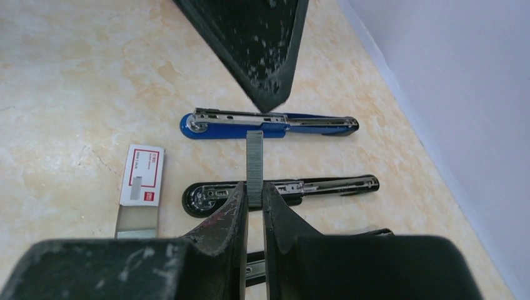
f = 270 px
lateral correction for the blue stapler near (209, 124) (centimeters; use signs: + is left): 7
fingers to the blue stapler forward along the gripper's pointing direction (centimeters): 18
